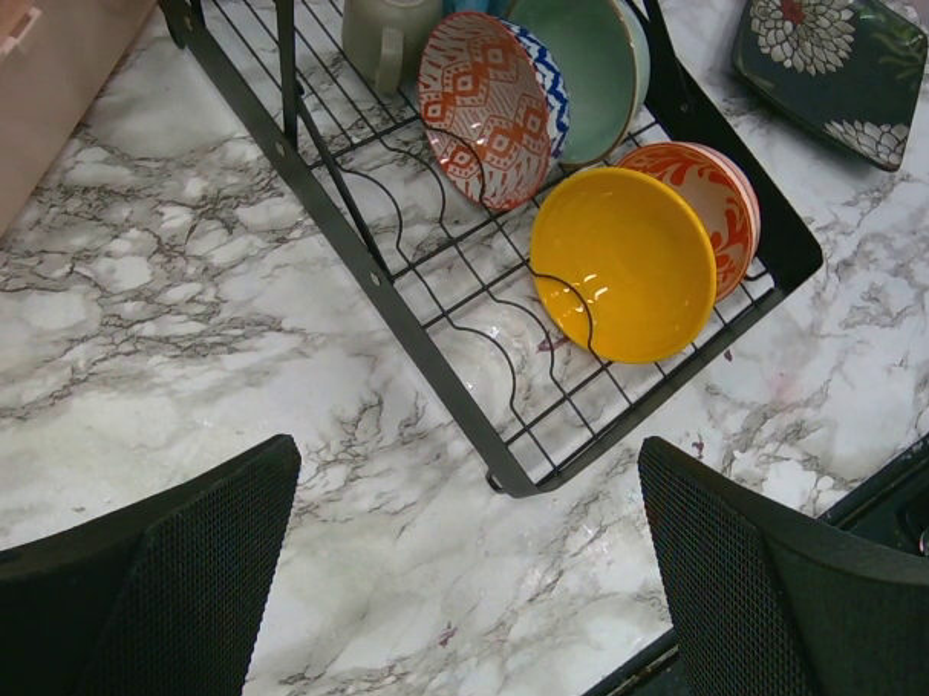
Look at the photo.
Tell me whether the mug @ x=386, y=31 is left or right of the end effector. left
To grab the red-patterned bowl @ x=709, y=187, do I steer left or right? right
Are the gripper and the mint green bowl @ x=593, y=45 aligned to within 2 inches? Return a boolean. false
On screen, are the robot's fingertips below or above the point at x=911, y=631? above
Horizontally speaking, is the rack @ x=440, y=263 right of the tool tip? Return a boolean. false
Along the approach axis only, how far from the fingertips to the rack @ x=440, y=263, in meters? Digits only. 0.243
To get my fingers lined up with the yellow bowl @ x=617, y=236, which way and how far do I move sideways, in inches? right 3.3
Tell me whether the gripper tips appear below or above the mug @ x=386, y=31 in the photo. below
